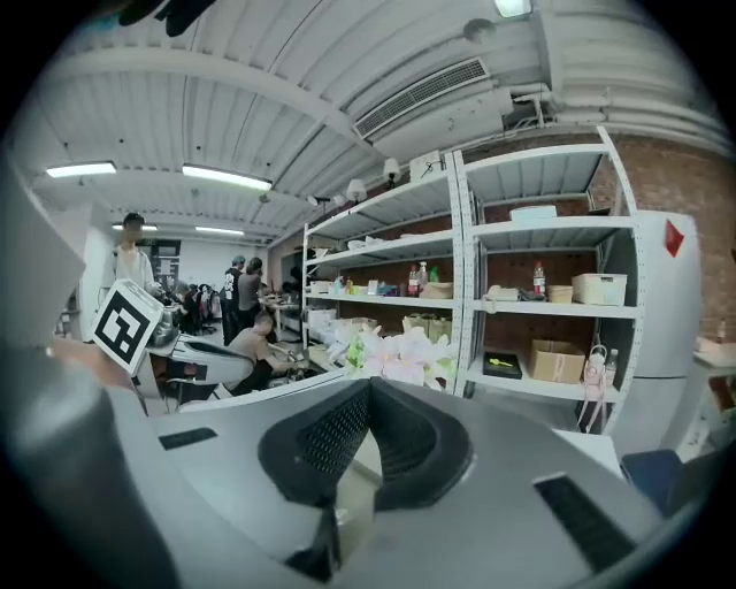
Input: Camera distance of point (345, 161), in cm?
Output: I'd say 210.1 cm.
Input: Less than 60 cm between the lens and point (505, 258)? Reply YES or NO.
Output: NO.
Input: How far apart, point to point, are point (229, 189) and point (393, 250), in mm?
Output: Straight line: 3326 mm.
